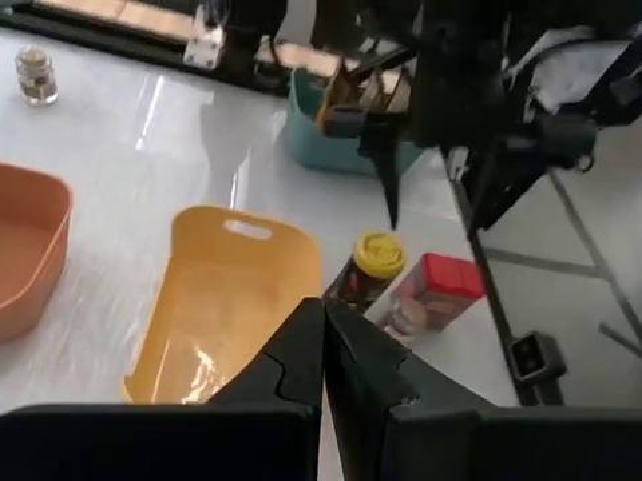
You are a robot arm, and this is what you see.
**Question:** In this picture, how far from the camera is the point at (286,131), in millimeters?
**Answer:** Looks like 612mm.

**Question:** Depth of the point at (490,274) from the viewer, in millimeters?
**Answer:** It's 608mm away.

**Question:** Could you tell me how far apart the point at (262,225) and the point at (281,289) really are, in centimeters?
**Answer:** roughly 8.0cm

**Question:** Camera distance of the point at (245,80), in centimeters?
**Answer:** About 68.3cm.

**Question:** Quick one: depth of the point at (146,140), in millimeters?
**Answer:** The depth is 547mm.

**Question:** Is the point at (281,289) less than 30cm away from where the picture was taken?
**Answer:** Nope.

